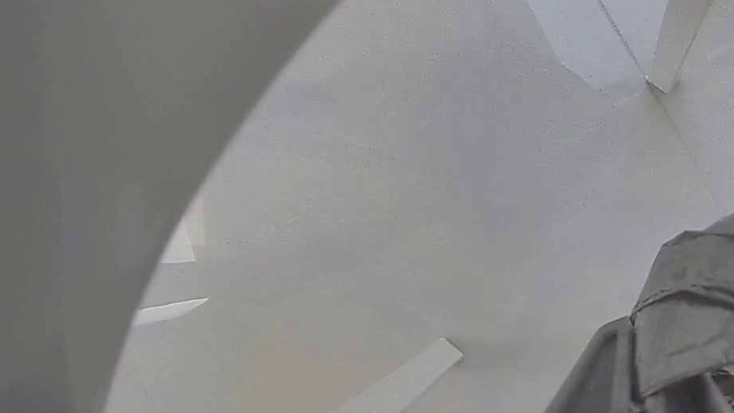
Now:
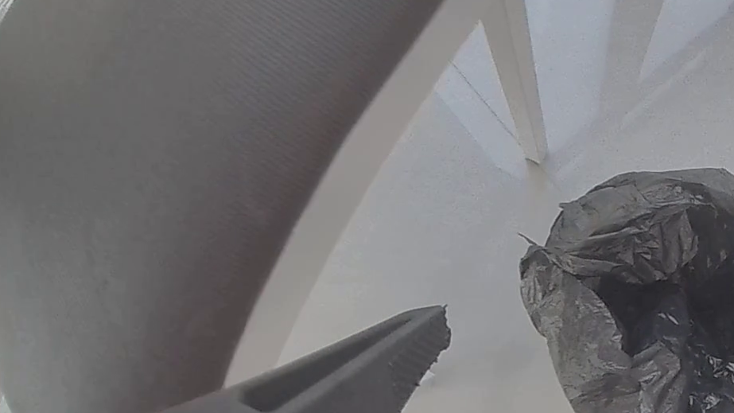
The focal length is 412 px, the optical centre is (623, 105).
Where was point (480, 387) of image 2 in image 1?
[513, 381]
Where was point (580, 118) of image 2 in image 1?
[723, 38]
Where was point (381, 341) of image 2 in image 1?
on the gripper
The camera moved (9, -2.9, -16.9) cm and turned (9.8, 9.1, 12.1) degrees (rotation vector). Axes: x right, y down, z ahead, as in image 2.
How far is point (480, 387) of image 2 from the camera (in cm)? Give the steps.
Same point in image 1: (513, 381)
Lens distortion: too large to triangulate
Depth ≈ 42.5 cm
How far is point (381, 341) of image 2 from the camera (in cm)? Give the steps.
Same point in image 1: it moves with the camera, so can't triangulate
Depth ≈ 6.8 cm
